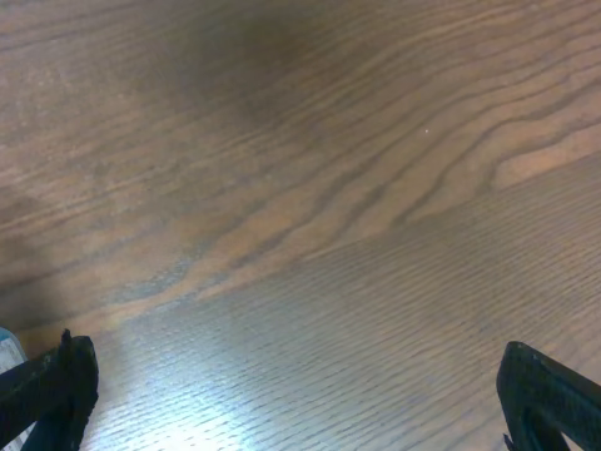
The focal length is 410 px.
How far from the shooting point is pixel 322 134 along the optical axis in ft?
0.92

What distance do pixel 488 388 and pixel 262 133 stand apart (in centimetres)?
23.8

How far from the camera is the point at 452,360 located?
0.28 metres

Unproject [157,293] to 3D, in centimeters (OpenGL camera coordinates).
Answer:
(-9.4, -4.4, -26.4)

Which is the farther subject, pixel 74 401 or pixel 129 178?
pixel 129 178

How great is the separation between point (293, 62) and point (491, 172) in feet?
0.53

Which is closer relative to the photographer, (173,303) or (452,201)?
(173,303)

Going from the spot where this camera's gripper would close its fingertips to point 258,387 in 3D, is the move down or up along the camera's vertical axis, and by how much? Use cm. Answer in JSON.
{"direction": "down", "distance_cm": 7.3}

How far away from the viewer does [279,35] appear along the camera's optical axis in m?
0.28

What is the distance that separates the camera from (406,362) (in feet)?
0.92

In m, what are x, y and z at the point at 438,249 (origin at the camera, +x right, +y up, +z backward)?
(0.097, -0.017, -0.285)

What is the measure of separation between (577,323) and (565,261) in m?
0.05

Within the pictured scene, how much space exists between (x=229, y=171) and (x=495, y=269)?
0.20 meters

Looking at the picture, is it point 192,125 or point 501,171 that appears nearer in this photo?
point 192,125

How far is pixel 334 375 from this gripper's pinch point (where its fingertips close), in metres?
0.19

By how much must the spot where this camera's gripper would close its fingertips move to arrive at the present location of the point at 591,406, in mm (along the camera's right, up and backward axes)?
(49, 4, 28)

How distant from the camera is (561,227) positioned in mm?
296

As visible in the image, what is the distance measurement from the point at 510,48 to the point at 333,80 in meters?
0.14

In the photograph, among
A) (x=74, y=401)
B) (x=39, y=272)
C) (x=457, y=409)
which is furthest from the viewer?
(x=457, y=409)

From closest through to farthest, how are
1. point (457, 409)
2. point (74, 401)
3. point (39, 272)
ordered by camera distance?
point (74, 401)
point (39, 272)
point (457, 409)

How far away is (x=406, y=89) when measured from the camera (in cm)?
28.7

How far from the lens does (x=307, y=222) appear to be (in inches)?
10.88

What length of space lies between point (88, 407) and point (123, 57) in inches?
9.57

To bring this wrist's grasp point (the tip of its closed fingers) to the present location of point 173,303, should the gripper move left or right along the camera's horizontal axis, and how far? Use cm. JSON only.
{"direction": "left", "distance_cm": 8.2}

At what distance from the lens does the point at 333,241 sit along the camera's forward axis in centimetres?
27.8

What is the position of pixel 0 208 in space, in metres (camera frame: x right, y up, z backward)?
(-0.192, 0.011, -0.256)

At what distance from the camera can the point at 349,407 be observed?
27.5cm
